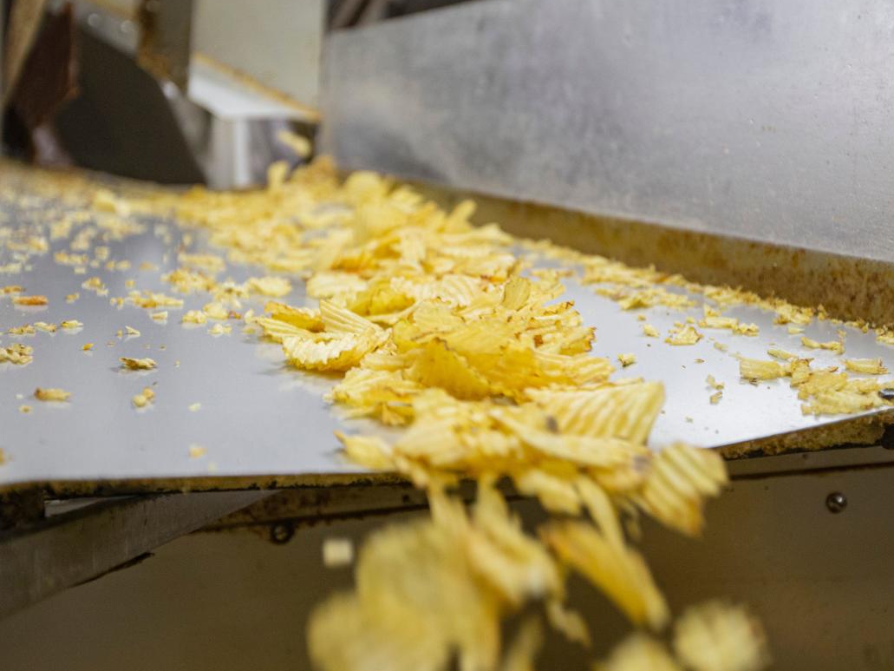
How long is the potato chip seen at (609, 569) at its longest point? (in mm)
50
